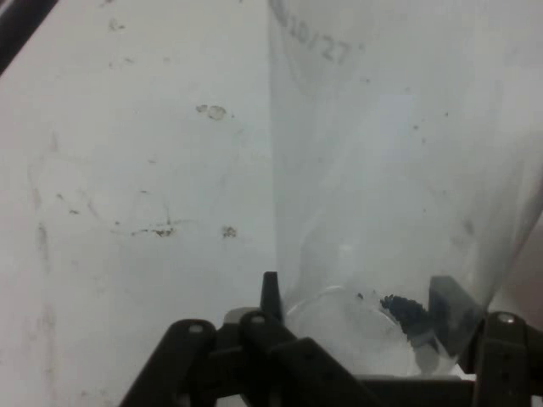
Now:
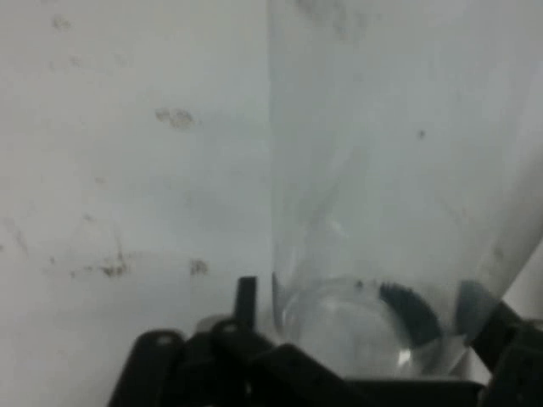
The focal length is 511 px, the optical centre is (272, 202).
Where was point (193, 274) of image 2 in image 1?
[224, 238]
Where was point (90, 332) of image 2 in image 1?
[147, 278]
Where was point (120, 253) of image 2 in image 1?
[168, 220]
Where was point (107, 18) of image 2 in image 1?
[155, 21]
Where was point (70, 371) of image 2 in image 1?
[133, 306]
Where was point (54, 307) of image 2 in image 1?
[119, 259]
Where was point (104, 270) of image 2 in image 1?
[157, 232]
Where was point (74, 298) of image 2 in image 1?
[134, 253]
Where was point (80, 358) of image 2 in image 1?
[139, 297]
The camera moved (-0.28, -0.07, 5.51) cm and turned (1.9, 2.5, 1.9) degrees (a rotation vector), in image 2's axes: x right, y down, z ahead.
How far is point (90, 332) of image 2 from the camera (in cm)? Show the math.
Same point in image 1: (147, 278)
Lens distortion: small
Without the rotation = (147, 278) rotated by (-1.9, -2.5, -1.9) degrees = (125, 301)
Disparity in x = 125 − 90 = 35 px
Pixels from centre = 125 − 272 = -147 px
Depth = (focal length × move right − pixels from centre × move ahead) / disparity = (511 × (-0.28) − (-147) × 5.51) / 35 = (-143.08 − (-809.97)) / 35 = 666.89 / 35 = 19.1 cm
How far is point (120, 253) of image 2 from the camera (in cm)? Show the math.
Same point in image 1: (168, 220)
Lens distortion: small
Without the rotation = (168, 220) rotated by (-1.9, -2.5, -1.9) degrees = (145, 241)
Disparity in x = 145 − 120 = 25 px
Pixels from centre = 145 − 272 = -127 px
Depth = (focal length × move right − pixels from centre × move ahead) / disparity = (511 × (-0.28) − (-127) × 5.51) / 25 = (-143.08 − (-699.77)) / 25 = 556.69 / 25 = 22.3 cm
